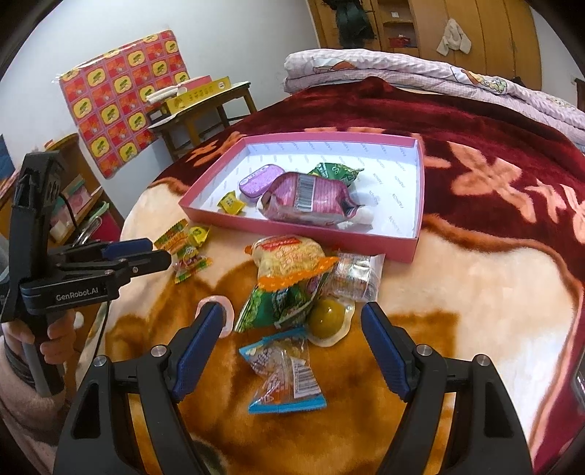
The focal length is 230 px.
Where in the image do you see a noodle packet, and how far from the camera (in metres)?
[289, 263], 0.129 metres

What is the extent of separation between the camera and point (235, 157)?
0.34m

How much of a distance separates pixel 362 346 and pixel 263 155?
31.9cm

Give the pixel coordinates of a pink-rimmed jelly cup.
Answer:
(228, 316)

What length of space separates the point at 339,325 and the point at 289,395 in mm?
61

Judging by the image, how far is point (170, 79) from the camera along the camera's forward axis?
1065 mm

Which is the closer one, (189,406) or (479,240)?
(189,406)

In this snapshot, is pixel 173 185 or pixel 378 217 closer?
pixel 378 217

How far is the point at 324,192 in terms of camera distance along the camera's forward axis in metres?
0.16

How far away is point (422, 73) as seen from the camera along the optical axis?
0.63m

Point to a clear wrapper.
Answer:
[355,277]

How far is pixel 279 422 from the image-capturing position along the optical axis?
0.12 m

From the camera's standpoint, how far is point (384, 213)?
212mm

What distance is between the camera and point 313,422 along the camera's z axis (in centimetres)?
11.8

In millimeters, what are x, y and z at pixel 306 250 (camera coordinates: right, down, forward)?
(8, 3, 139)

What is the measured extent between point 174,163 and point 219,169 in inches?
10.82

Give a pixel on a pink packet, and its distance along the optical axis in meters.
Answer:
(311, 196), 0.155 meters

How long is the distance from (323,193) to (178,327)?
0.595 ft

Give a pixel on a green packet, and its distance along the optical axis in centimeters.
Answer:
(278,302), 14.8 centimeters

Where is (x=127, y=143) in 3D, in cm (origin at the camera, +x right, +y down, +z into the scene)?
(-102.7, -63.6, 101.1)

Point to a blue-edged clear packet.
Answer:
(285, 373)

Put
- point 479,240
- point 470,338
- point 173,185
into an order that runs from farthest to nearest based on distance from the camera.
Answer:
point 173,185 → point 479,240 → point 470,338

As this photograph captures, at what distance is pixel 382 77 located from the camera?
0.72 metres
